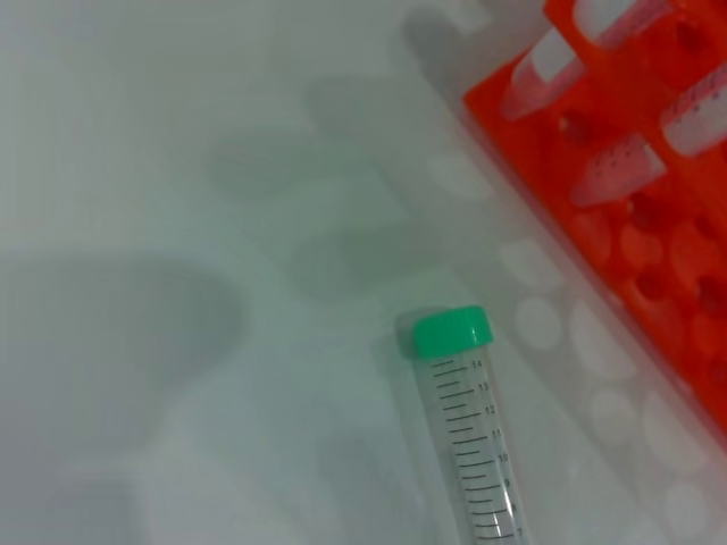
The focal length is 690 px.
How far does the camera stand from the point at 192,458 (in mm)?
164

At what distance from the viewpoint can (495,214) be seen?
215 millimetres

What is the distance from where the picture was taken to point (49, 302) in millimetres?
163

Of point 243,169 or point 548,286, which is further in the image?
point 548,286

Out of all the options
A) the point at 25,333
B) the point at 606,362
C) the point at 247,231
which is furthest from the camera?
the point at 606,362

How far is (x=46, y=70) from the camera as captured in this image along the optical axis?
6.98 inches

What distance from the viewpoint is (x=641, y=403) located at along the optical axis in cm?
21.4

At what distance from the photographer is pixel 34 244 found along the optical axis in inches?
6.50

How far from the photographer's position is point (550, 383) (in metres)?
0.205

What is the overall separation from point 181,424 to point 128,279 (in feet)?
0.123

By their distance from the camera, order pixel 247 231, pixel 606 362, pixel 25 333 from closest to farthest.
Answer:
pixel 25 333 → pixel 247 231 → pixel 606 362

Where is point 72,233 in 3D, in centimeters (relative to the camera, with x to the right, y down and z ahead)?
(-6.9, -1.0, 16.9)

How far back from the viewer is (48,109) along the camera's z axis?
175 mm

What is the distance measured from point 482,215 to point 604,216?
0.039 meters

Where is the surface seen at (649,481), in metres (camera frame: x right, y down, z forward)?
(0.087, 0.061, 0.207)

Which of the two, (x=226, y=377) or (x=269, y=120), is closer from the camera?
(x=226, y=377)

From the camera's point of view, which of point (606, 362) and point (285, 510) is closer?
point (285, 510)

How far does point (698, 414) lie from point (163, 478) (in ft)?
0.536

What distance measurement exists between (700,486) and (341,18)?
18.1 centimetres

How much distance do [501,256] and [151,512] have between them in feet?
0.396

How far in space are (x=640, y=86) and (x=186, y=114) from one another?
118 mm

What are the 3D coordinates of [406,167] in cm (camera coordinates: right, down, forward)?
(1.5, -3.3, 20.8)

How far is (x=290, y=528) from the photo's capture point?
168 mm
